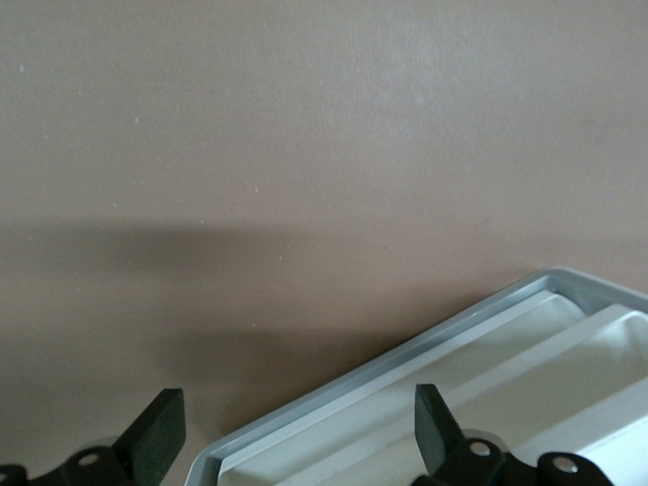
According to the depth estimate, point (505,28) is 233 millimeters from the camera.
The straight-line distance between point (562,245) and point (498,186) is 65 millimeters.
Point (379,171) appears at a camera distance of 247 millimeters.
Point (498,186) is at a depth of 256 millimeters.
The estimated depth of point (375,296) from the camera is 266 millimeters.
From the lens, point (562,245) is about 269 millimeters away.
